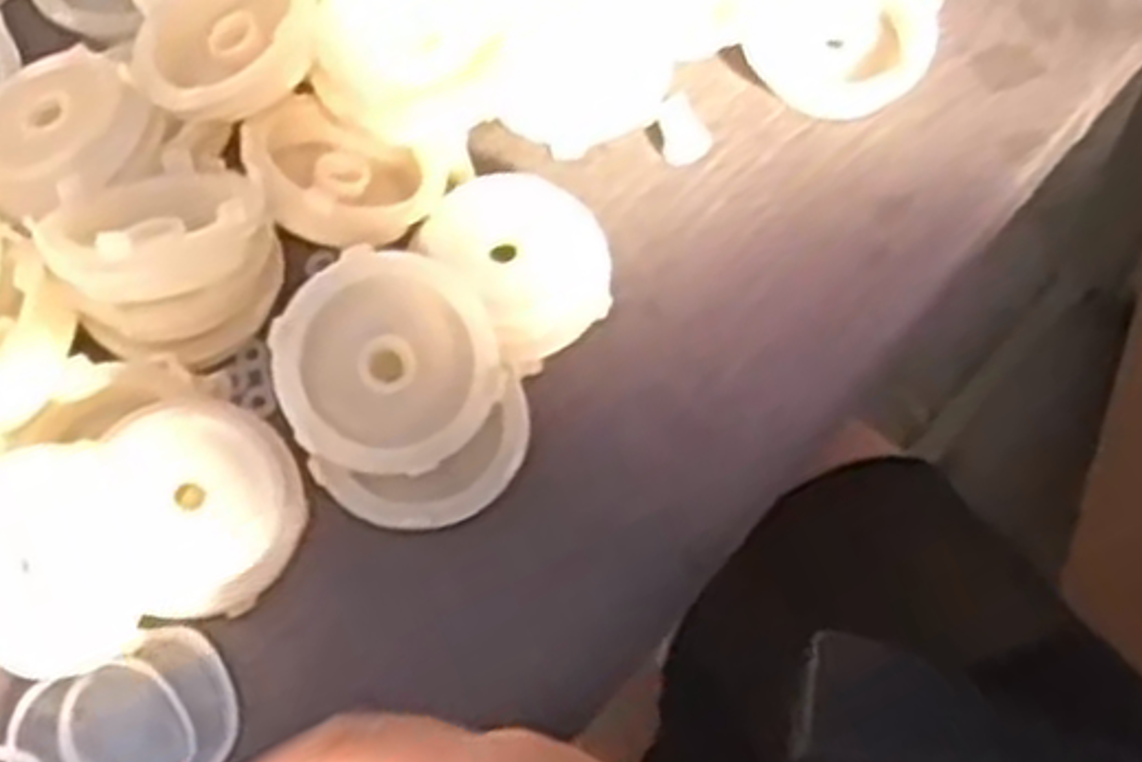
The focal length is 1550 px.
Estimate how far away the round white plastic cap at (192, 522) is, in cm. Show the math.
Edge pixels: (203, 396), (203, 619)
Physical span ~ 5.5 cm
Span in the image = 619 - 396 = 223 px
Distance = focal length * physical span / span in the image = 1550 * 5.5 / 223 = 38.2 cm
